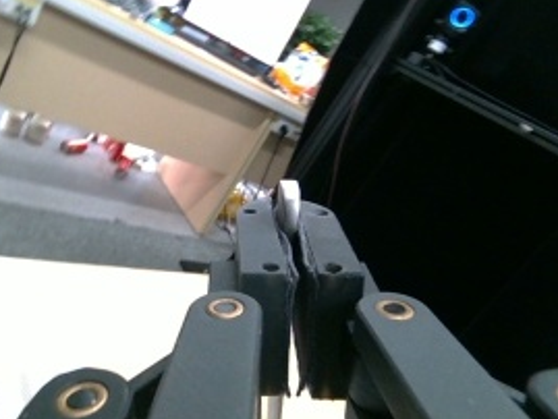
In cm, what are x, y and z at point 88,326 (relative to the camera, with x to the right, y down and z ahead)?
(-15.6, 9.6, 35.5)

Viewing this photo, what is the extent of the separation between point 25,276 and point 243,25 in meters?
1.90

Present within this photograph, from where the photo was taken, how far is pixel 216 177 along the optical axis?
7.077 ft

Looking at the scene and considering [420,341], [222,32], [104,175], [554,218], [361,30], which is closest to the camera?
[420,341]

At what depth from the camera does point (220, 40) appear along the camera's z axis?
6.620 feet

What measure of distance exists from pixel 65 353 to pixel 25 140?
2.02 meters

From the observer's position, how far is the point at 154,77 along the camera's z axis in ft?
5.21

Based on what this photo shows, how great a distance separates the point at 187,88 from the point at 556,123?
118.5cm

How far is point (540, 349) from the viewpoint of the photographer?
1.14m

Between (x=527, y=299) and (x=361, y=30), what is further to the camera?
(x=361, y=30)

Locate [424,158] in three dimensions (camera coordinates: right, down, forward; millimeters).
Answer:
(447, -158, 1439)

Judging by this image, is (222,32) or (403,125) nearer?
(403,125)

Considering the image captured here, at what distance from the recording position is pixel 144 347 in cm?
37.2

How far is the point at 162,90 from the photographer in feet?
5.37

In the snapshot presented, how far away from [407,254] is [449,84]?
51.8 cm

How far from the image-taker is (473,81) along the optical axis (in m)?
1.39

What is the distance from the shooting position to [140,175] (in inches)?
93.74
